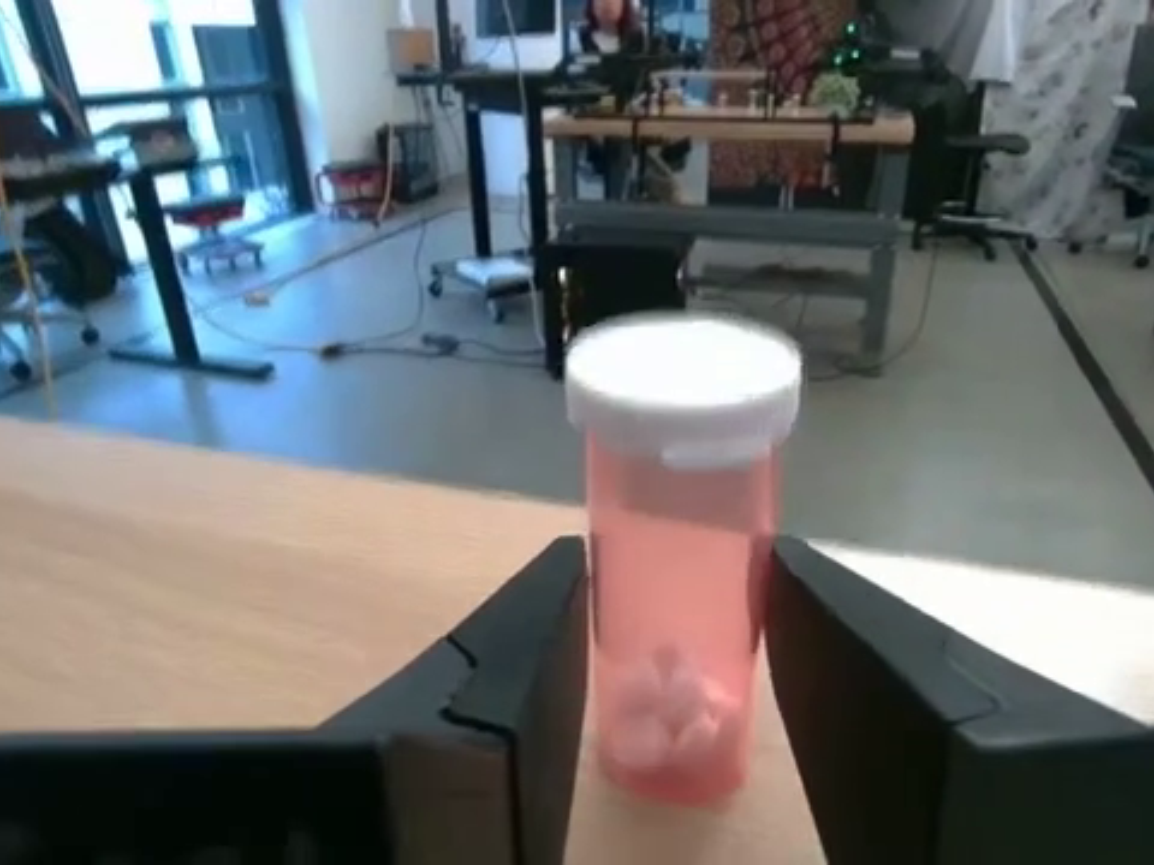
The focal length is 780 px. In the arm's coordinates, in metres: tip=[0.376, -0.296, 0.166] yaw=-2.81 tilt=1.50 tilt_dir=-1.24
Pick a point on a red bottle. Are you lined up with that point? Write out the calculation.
Red bottle: pixel (681, 577)
Where the gripper would land if lowered vertically: (687, 564)
Error right in the image ≈ -0.002 m
Error up in the image ≈ -0.016 m
Image right, in the arm's axes = (cos(yaw), sin(yaw)) = (cos(-2.81), sin(-2.81)) = (-0.946, -0.326)
Image up, in the arm's axes = (-sin(yaw), cos(yaw)) = (0.326, -0.946)
Move = error right * image right + error up * image up = -0.002 * (-0.946, -0.326) + (-0.016) * (0.326, -0.946) = (-0.003, 0.016) m
Goal = tip + move = (0.376, -0.296) + (-0.003, 0.016) = (0.373, -0.280) m
Distance to move = sqrt((-0.003)^2 + 0.016^2) = 0.016 m
Lined up (within 0.02 m)? 0.016 < 0.02, so yes
